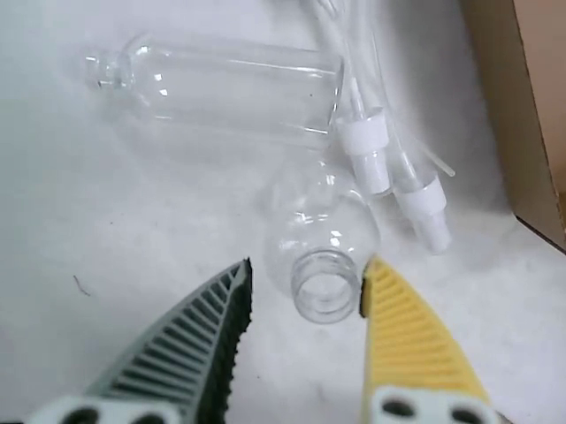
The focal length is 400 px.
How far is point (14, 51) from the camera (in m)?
0.204
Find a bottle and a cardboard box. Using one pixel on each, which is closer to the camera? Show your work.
Bottle: at (271, 92), depth ~ 20.6 cm
Cardboard box: at (517, 66), depth ~ 16.2 cm
Compare the depths: 16.2 < 20.6
Closer: cardboard box
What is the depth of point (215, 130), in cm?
21.3
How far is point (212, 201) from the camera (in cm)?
22.6
